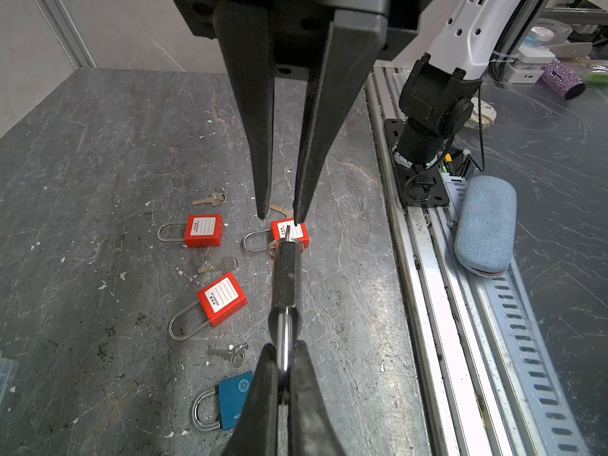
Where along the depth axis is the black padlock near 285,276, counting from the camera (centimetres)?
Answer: Close to 9.7 cm.
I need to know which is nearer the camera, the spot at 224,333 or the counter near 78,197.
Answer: It looks like the spot at 224,333 is nearer.
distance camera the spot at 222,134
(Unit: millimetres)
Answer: Looks like 472 mm.
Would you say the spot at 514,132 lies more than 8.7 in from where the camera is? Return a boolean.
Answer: True
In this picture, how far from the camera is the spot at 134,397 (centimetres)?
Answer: The spot at 134,397 sits about 24.9 cm away.
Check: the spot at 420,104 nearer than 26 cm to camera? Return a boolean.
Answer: False
